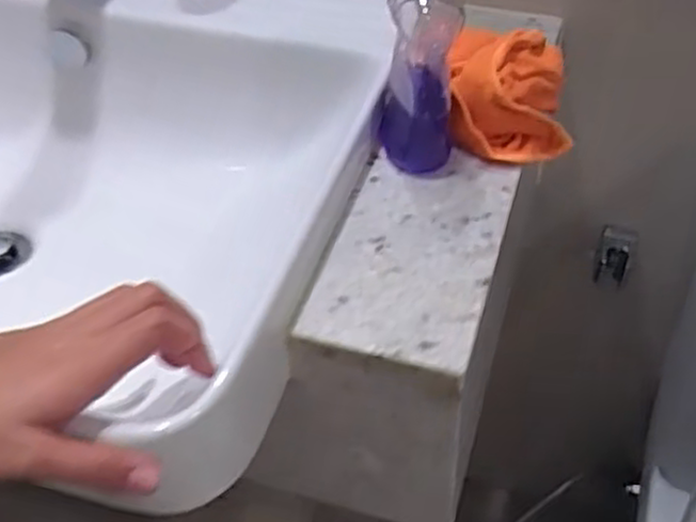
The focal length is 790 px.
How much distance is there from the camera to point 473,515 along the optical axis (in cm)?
130.9

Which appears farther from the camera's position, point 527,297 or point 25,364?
point 527,297

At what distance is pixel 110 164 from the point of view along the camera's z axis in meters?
0.709

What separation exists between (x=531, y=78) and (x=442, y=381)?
26.0 centimetres

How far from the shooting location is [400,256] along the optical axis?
51.1 centimetres

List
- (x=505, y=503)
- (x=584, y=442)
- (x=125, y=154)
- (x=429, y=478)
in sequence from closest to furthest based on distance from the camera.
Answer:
(x=429, y=478) → (x=125, y=154) → (x=584, y=442) → (x=505, y=503)

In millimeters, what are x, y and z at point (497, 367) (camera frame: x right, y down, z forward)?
(208, 148, 1097)

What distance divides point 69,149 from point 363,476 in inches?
15.53

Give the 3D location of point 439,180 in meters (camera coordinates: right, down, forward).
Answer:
(0.065, -0.057, 0.562)

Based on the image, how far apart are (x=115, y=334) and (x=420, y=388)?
17.6 centimetres

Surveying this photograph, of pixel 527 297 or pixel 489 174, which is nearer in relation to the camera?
pixel 489 174

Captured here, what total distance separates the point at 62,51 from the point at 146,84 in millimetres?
88

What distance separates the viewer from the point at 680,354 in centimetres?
85.3

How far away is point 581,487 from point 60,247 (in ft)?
2.789

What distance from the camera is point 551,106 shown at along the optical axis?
607 millimetres

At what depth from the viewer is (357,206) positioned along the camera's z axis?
547 mm

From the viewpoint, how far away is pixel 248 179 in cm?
64.4

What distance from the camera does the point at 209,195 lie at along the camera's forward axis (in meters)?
0.669

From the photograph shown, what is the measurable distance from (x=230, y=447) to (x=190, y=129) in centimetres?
31.4

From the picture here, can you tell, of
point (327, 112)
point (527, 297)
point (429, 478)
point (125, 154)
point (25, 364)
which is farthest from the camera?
point (527, 297)

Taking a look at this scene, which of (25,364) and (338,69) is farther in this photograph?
(338,69)

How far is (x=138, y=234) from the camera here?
2.309ft

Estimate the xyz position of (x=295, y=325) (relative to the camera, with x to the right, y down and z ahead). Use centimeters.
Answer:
(-3.1, 3.8, 47.1)
